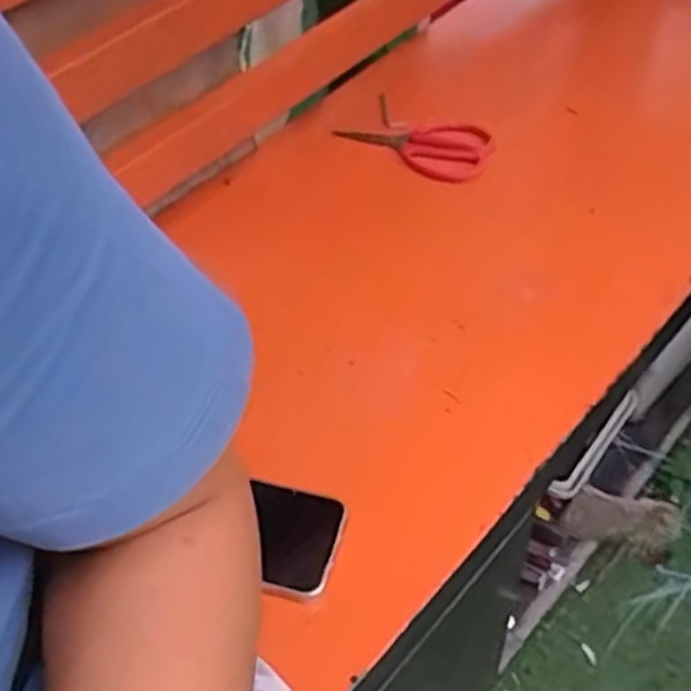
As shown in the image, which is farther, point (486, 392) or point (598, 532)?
point (598, 532)

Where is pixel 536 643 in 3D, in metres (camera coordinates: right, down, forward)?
(0.225, 0.353, 0.993)

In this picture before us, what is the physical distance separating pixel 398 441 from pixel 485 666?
447 mm

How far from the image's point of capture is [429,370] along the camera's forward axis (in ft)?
2.183

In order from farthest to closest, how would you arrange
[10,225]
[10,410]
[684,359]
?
[684,359] > [10,410] > [10,225]

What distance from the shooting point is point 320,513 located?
1.879 feet

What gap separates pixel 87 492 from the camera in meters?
0.241

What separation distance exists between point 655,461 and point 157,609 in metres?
0.940

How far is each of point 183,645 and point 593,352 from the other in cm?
47.3

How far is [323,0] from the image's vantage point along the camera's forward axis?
87.7 centimetres

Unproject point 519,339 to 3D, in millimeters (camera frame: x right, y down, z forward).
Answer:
(140, -4, 679)

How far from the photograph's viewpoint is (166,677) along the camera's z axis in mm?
262

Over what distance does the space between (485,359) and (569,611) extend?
487mm

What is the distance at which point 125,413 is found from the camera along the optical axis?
23.8 cm

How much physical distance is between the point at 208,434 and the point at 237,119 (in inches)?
25.20

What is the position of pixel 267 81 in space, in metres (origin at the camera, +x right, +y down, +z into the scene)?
(-0.080, -0.271, 0.849)

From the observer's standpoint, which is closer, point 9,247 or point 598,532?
point 9,247

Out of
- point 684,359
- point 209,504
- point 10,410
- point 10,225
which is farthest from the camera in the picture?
point 684,359

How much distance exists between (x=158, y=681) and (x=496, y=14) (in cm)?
99.3

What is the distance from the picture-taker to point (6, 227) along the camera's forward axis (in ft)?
0.630

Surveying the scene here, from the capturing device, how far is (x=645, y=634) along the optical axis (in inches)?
39.19

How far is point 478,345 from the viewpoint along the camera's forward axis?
68.1 centimetres

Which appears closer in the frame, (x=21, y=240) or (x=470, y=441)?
(x=21, y=240)
